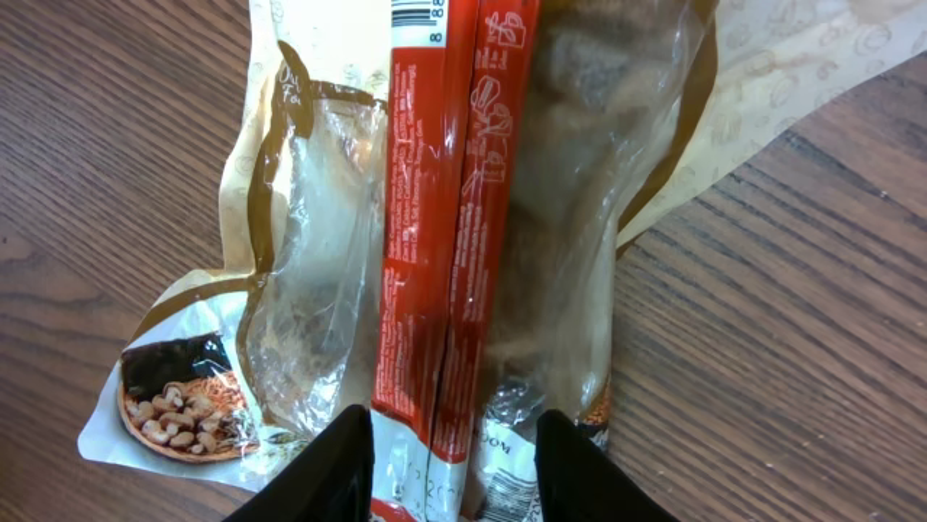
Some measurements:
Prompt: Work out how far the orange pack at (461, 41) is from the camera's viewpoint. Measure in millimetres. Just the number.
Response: 83

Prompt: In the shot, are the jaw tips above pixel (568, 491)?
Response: yes

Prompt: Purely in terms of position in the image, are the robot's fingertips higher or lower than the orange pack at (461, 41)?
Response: lower

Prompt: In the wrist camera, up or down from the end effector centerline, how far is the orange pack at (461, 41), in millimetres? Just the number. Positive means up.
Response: +72

